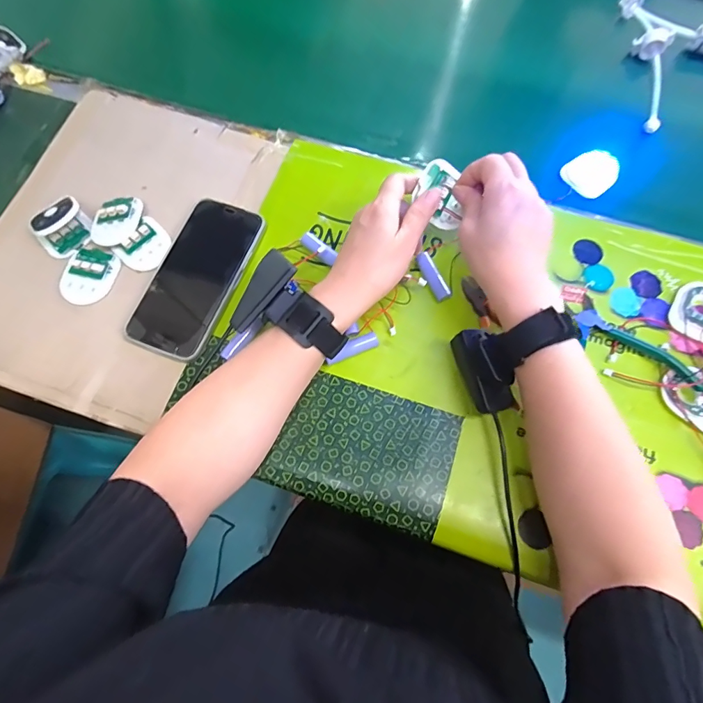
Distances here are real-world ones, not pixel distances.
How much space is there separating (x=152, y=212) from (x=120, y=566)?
0.337 m

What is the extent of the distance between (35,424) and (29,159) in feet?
1.191

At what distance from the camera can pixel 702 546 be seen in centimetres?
34.0

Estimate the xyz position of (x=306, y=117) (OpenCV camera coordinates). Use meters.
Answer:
(-0.113, -0.588, 1.092)

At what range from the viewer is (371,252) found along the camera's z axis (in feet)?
1.102

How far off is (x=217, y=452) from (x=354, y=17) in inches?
38.50

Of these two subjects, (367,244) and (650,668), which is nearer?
(650,668)

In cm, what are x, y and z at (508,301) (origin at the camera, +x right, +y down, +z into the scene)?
(11.8, -3.7, 32.5)

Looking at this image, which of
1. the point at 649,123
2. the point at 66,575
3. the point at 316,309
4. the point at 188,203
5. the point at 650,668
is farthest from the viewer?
the point at 649,123

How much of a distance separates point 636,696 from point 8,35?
0.837 metres

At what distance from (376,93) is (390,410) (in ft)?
3.029

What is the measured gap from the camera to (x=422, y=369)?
15.25 inches

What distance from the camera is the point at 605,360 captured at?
391 millimetres

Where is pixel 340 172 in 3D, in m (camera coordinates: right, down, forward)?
(-0.011, -0.185, 0.449)

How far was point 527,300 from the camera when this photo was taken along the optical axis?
0.316m

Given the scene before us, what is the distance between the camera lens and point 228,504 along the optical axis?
98.8 centimetres

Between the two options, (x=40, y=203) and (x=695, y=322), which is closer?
(x=695, y=322)

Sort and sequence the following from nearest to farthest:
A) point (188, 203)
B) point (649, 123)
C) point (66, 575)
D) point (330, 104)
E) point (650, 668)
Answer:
point (650, 668), point (66, 575), point (188, 203), point (649, 123), point (330, 104)

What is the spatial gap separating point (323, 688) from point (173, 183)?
1.504ft

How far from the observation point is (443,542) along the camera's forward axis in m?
0.347

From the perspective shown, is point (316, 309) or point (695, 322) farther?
point (695, 322)

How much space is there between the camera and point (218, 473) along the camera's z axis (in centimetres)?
32.1

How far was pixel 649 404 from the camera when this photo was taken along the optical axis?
377mm
